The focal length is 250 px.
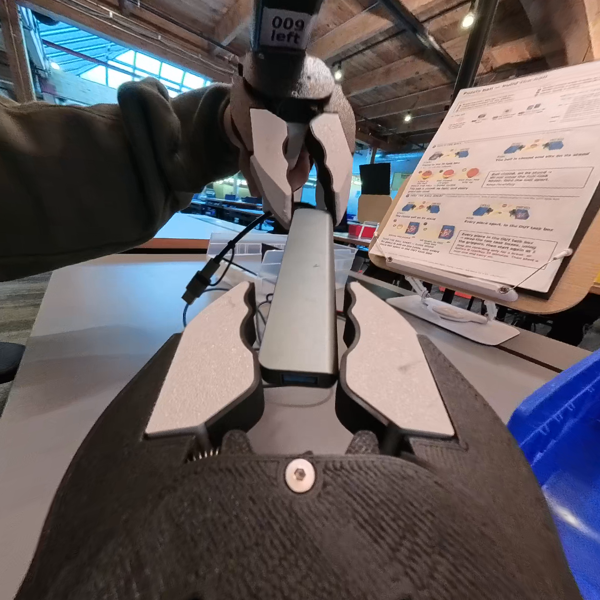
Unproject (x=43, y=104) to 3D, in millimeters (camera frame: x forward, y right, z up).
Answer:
(208, -211, 161)

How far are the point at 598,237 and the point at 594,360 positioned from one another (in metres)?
0.28

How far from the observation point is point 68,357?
26.3cm

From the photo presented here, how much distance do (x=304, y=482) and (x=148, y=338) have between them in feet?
1.07

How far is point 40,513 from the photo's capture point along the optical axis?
5.45 inches

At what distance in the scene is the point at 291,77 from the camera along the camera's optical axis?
19.6 cm

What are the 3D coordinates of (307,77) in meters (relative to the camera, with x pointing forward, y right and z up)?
(0.200, 0.006, 0.177)

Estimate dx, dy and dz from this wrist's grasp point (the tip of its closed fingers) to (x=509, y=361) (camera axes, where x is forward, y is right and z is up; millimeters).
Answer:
(237, 318, -101)

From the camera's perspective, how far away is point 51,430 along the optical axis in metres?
0.18

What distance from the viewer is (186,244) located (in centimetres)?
79.1

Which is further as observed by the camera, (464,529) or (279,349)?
(279,349)

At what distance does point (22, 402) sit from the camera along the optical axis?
204 mm

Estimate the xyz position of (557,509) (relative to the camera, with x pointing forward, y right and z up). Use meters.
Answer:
(0.176, 0.180, -0.147)

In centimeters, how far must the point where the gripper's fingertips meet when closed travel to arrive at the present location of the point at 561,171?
50.1

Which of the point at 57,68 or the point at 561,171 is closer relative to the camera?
the point at 561,171

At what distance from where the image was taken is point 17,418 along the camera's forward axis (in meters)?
0.19

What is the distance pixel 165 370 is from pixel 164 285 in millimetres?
486

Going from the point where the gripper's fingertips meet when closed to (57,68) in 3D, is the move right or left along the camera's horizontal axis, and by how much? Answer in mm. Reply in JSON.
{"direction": "left", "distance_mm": 4266}

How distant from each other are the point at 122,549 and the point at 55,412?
0.23 m

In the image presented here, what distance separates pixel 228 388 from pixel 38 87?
7166 mm

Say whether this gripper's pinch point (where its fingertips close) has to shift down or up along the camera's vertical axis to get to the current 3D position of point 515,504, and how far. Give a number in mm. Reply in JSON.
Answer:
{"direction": "down", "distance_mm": 48}

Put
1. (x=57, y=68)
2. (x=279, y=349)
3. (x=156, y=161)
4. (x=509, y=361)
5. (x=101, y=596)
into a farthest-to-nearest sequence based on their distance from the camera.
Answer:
(x=57, y=68) → (x=509, y=361) → (x=156, y=161) → (x=279, y=349) → (x=101, y=596)

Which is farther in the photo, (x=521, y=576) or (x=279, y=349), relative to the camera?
(x=279, y=349)

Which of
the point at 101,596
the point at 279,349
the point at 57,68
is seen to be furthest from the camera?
the point at 57,68

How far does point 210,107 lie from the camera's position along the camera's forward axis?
0.798ft

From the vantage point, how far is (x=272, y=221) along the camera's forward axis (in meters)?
3.87

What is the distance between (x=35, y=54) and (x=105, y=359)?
654.6cm
